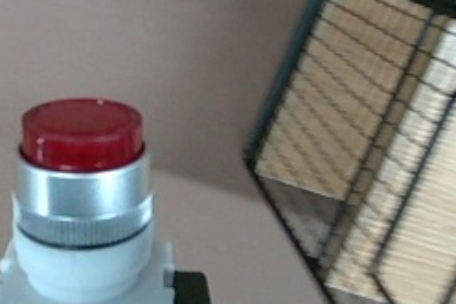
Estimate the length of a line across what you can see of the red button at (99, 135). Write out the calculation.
Real span ≈ 2.3 cm
Edges: (22, 135), (142, 135)
Span in pixels = 142 - 22 = 120 px
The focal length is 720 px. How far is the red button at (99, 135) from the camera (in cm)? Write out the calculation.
Depth = focal length · real span / span in pixels = 720 · 2.3 / 120 = 13.8 cm
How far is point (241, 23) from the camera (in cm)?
49.2
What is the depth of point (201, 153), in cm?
51.6
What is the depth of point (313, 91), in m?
0.449
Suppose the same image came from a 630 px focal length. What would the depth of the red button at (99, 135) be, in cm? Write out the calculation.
Depth = focal length · real span / span in pixels = 630 · 2.3 / 120 = 12.1 cm
